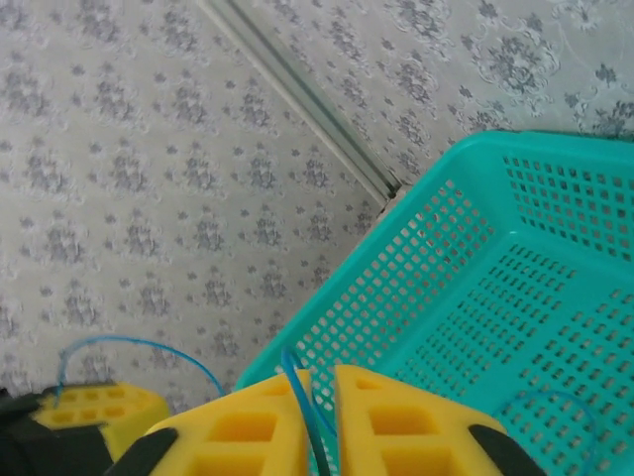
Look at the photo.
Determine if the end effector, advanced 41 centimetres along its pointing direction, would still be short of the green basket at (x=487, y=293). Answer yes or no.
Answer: No.
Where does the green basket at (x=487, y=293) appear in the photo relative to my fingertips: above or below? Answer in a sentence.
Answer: The green basket at (x=487, y=293) appears above the fingertips in the photo.
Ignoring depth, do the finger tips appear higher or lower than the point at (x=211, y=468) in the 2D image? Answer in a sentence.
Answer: The finger tips are higher in the 2D image.
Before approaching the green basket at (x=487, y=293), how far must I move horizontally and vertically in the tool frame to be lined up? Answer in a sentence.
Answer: The sideways and vertical offset from the gripper's axis to the green basket at (x=487, y=293) is 16.2 centimetres right and 13.2 centimetres down.
